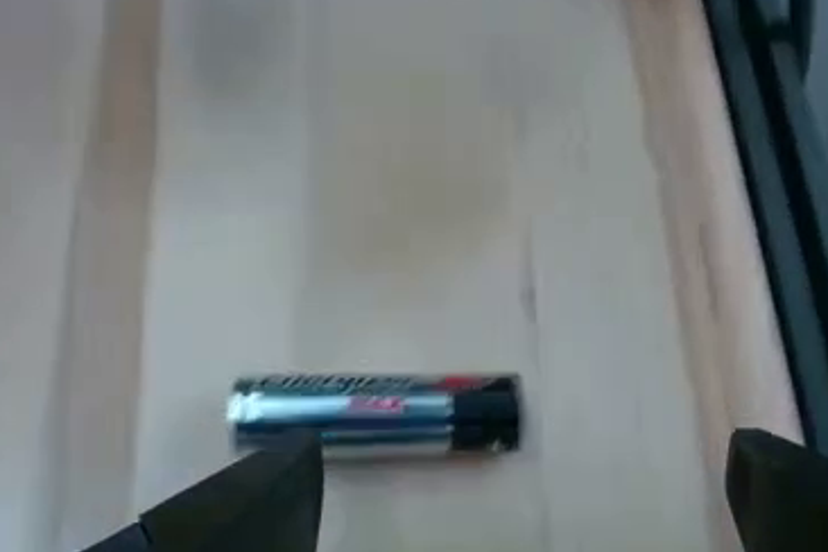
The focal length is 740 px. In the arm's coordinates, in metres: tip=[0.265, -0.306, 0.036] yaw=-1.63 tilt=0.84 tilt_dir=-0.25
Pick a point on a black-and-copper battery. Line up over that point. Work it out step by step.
Black-and-copper battery: pixel (378, 415)
Going straight down, the gripper lands at: (477, 511)
Error right in the picture ~ -0.020 m
Error up in the picture ~ 0.013 m
Picture right, in the arm's axes = (cos(yaw), sin(yaw)) = (cos(-1.63), sin(-1.63)) = (-0.059, -0.998)
Picture up, in the arm's axes = (-sin(yaw), cos(yaw)) = (0.998, -0.059)
Move = error right * picture right + error up * picture up = -0.020 * (-0.059, -0.998) + 0.013 * (0.998, -0.059) = (0.014, 0.019) m
Goal = tip + move = (0.265, -0.306) + (0.014, 0.019) = (0.279, -0.287) m
Length of the move = sqrt(0.014**2 + 0.019**2) = 0.024 m
Lined up before moving (within 0.02 m)? 0.024 >= 0.02, so no
